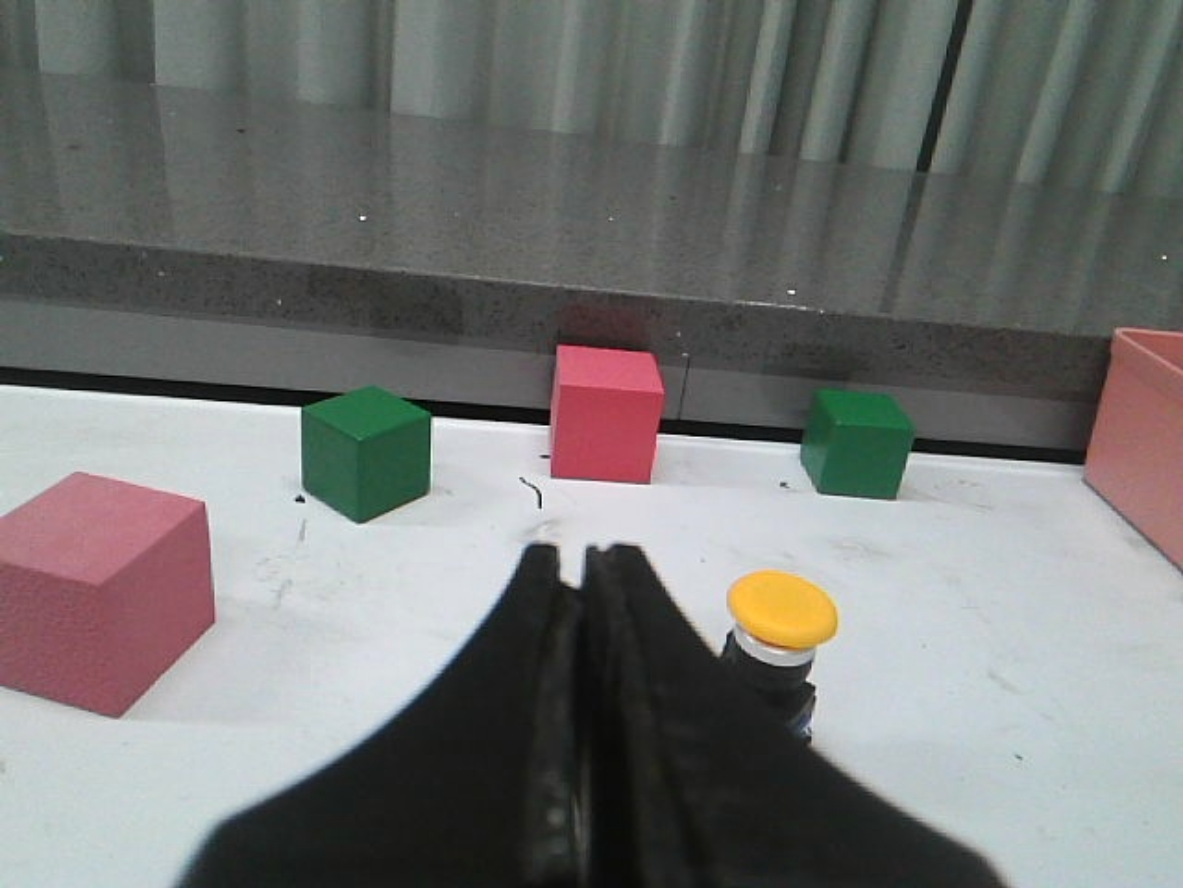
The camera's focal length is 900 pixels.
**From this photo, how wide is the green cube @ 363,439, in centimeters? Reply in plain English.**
The span of the green cube @ 363,439 from edge to edge is 6.4 cm.

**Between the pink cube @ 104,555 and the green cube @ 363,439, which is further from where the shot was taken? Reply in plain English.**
In this photo, of the green cube @ 363,439 and the pink cube @ 104,555, the more distant one is the green cube.

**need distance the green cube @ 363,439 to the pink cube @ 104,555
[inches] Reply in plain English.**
The straight-line distance between the green cube @ 363,439 and the pink cube @ 104,555 is 5.5 in.

